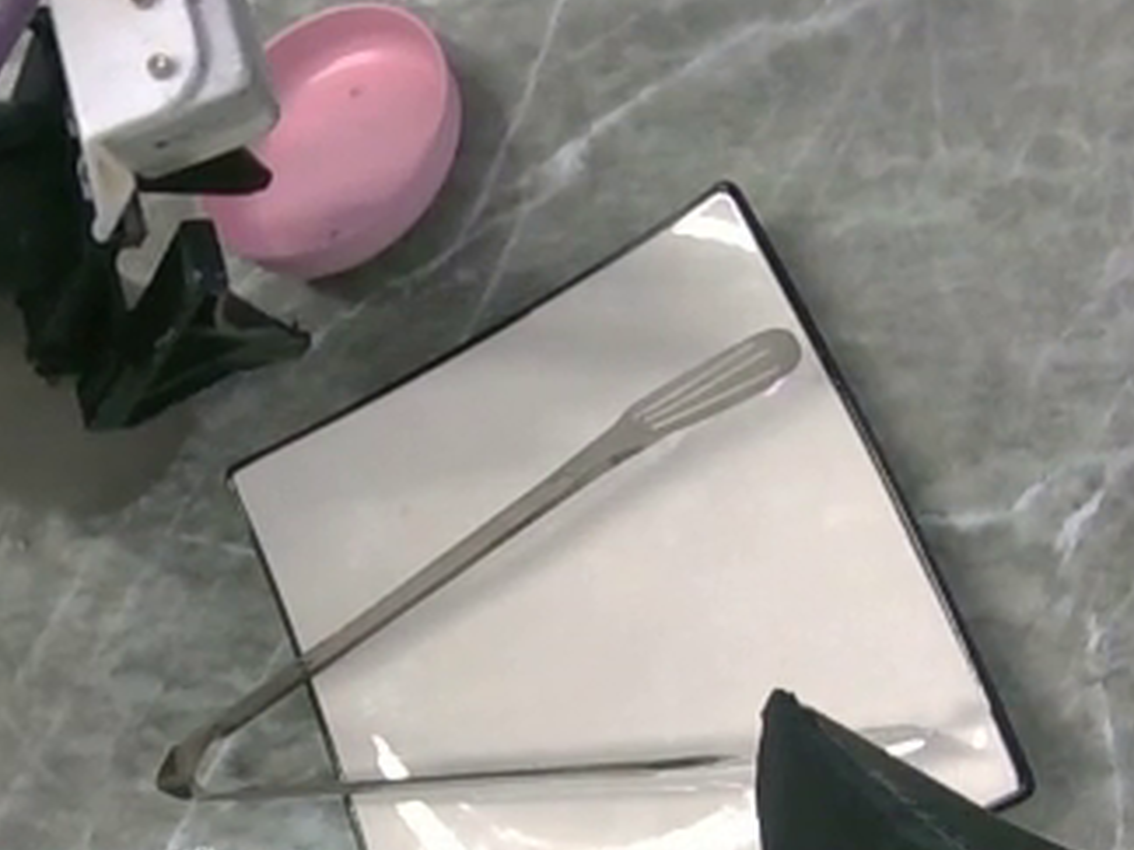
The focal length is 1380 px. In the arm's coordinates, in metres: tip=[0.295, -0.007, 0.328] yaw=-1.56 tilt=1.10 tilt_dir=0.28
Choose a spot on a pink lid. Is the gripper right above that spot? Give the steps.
Pink lid: at (358, 148)
Going straight down, the gripper lands at: (877, 760)
Gap right in the image ≈ -0.181 m
Gap up in the image ≈ 0.238 m
Image right, in the arm's axes = (cos(yaw), sin(yaw)) = (cos(-1.56), sin(-1.56)) = (0.011, -1.000)
Image up, in the arm's axes = (-sin(yaw), cos(yaw)) = (1.000, 0.011)
Move = gap right · image right + gap up · image up = -0.181 · (0.011, -1.000) + 0.238 · (1.000, 0.011) = (0.236, 0.184) m
New position = tip + move = (0.295, -0.007) + (0.236, 0.184) = (0.531, 0.177) m
Distance to move = √(0.236² + 0.184²) = 0.299 m
Lined up (within 0.02 m)? 0.299 ≥ 0.02, so no
